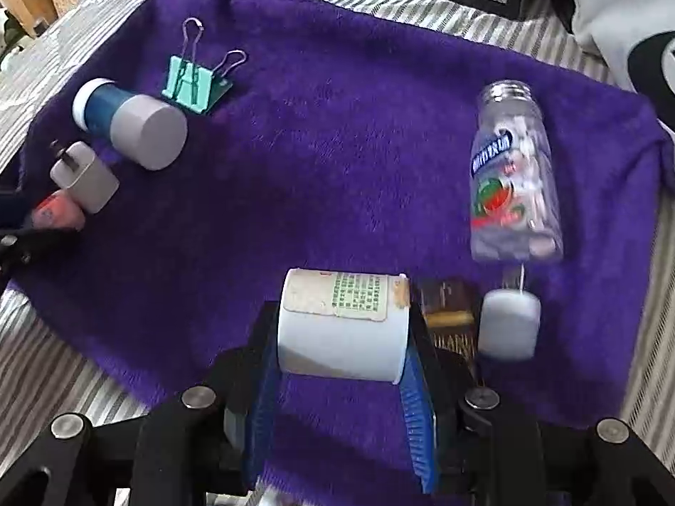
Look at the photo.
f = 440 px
> Cutting a taut straight cable from the camera to each object, which object, the small white bottle at (342, 324) or the white USB drive, gets the shorter cable?
the small white bottle
> If a detector's box for the small white bottle at (342, 324) landed squarely on the white USB drive, is the box displaced to the right or left of where it belongs?
right
> Suppose the robot picks up the small white bottle at (342, 324), then the white USB drive. Which way does its hand move between the picks, right or left?
right
> If the two were slid sideways, each keeping its distance from the camera, until they overlapped in the picture, which of the small white bottle at (342, 324) or the white USB drive would be on top?
the small white bottle
